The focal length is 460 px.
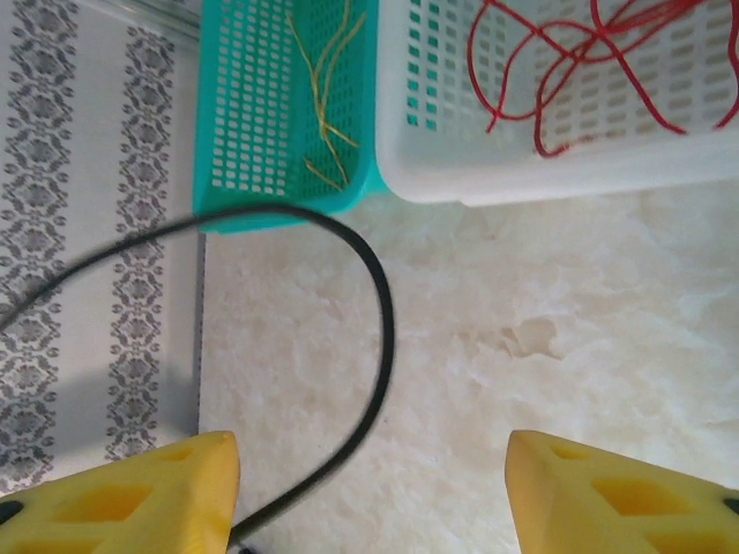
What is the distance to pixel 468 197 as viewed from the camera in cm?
22.2

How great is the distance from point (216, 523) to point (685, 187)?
0.901 feet

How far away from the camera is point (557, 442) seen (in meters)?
0.08

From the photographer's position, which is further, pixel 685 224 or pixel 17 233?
pixel 17 233

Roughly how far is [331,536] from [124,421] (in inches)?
15.84

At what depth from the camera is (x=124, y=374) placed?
672 millimetres

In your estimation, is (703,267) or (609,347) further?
(609,347)

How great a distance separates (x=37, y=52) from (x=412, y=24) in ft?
1.94

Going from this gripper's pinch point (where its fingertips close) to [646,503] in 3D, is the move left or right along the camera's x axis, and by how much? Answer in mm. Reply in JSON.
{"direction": "right", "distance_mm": 43}

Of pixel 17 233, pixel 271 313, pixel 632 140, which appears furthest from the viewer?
pixel 17 233

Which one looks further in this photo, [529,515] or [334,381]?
[334,381]

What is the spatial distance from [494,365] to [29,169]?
63.6 cm

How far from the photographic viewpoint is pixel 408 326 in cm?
38.5

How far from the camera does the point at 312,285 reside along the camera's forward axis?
19.02 inches

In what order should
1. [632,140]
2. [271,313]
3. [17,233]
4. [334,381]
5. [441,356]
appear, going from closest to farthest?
[632,140] → [441,356] → [334,381] → [271,313] → [17,233]

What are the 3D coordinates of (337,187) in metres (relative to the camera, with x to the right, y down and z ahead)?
(-0.031, -0.092, 0.445)

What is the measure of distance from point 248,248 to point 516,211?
37.3 cm

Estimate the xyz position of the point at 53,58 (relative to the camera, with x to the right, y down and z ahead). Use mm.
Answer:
(-430, -304, 611)

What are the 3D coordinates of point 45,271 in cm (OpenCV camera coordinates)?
(-43.6, -1.4, 60.5)

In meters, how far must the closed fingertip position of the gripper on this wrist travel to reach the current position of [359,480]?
0.36

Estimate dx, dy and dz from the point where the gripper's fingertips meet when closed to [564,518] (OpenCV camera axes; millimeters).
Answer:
(29, 1, -25)

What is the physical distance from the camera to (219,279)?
0.64 m

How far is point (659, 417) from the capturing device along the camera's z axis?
0.25 m

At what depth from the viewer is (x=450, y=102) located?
0.28 meters

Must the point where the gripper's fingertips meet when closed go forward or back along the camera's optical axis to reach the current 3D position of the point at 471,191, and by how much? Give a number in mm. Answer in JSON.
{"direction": "forward", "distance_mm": 125}

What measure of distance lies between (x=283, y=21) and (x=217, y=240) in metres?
0.30

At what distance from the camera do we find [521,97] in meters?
0.30
